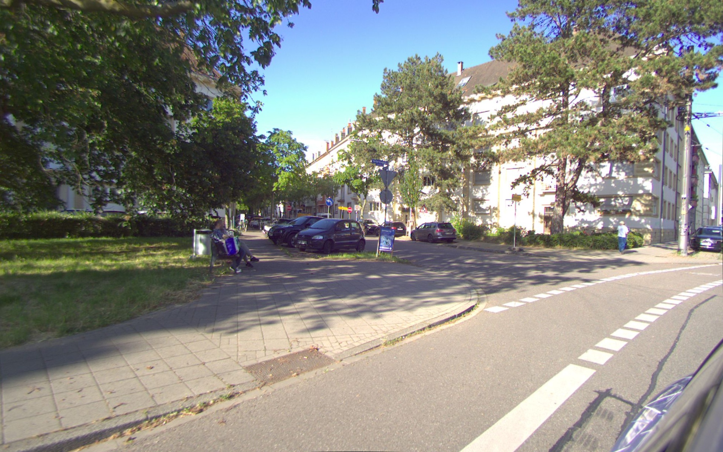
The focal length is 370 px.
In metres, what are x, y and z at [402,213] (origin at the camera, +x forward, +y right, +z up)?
(49.77, 6.11, 1.11)

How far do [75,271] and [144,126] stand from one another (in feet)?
13.8

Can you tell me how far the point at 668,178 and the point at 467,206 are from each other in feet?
59.8

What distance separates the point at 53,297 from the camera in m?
5.50

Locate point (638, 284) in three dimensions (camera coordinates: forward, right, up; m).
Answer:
(9.72, 7.34, -1.56)

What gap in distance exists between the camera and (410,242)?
25.1m

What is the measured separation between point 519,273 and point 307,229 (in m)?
8.67

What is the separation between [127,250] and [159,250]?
4.06 ft

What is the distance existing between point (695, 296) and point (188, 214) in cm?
1503

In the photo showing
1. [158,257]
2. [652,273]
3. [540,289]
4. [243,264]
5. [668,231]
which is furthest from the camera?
[668,231]

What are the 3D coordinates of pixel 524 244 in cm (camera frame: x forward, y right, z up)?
(2383, 1070, -141)

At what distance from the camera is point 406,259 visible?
1540cm

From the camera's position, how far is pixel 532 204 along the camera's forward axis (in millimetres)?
37035

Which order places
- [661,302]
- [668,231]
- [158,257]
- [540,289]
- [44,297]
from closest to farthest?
[44,297]
[661,302]
[540,289]
[158,257]
[668,231]

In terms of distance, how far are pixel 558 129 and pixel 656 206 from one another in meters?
16.2

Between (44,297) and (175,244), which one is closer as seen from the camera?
(44,297)

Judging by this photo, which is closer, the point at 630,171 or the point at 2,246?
the point at 2,246

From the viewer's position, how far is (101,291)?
6.07 m

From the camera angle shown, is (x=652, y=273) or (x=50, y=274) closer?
(x=50, y=274)

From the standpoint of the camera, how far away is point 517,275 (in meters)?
11.2

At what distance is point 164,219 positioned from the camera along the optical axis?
67.2 feet

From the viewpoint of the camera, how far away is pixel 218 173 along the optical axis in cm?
1165

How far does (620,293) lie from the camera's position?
833 cm
